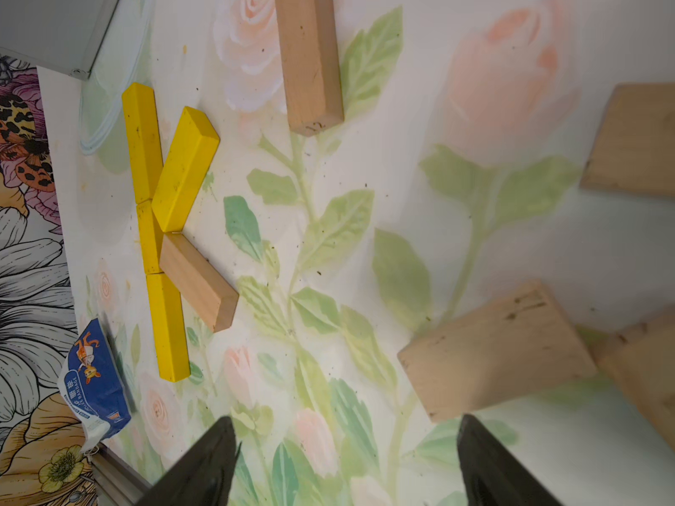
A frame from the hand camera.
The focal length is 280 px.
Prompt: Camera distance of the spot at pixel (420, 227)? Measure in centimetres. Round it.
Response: About 13 cm.

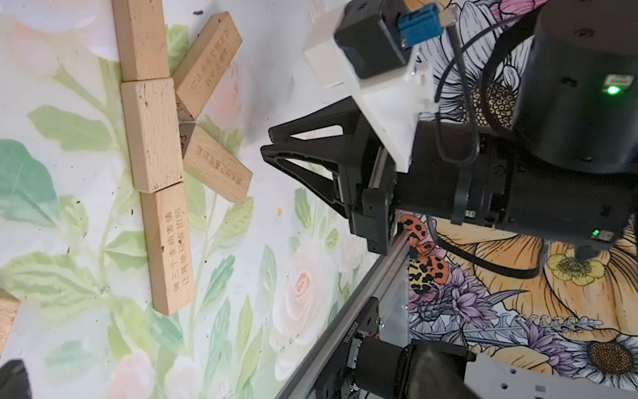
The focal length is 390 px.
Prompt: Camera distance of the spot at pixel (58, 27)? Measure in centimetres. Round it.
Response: About 16 cm.

